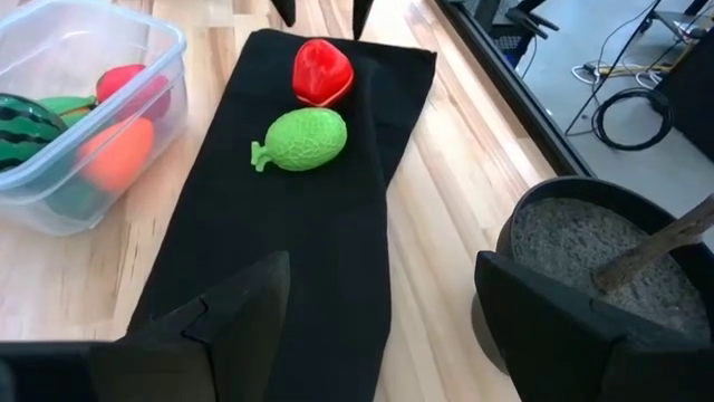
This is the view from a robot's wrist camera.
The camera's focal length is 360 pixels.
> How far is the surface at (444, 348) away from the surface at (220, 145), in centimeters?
Roughly 24.1 cm
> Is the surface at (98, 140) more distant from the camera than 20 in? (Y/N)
N
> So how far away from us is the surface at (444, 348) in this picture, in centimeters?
Roughly 24.3 cm
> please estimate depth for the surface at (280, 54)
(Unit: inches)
Roughly 15.8 in
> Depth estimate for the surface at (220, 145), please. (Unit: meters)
Roughly 0.314 m
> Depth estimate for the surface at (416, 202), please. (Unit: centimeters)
Roughly 31.4 cm
